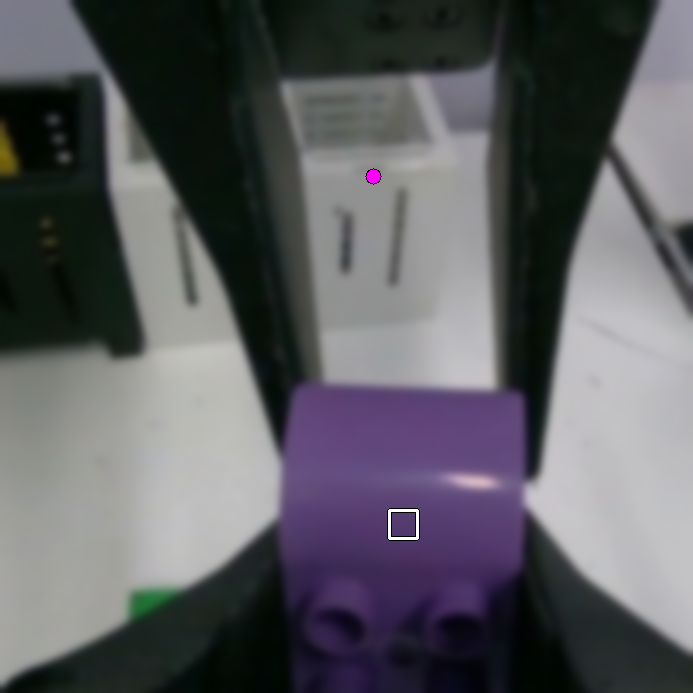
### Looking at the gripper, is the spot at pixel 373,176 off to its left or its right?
Left.

